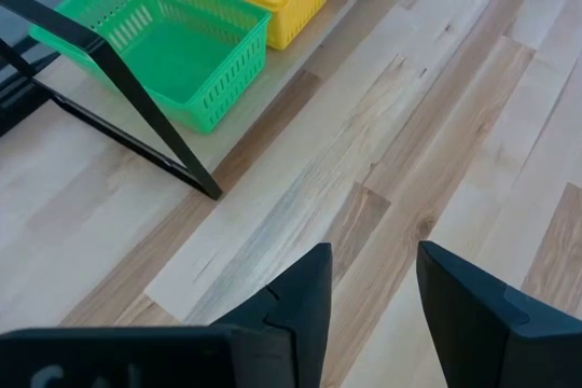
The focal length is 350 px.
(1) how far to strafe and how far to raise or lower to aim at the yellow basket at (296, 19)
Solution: Left 53mm; up 101mm.
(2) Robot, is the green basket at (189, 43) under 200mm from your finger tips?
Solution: No.
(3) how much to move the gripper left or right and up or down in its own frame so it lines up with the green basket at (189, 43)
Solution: Left 168mm; up 82mm.
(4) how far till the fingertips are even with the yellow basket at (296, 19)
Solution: 266mm.
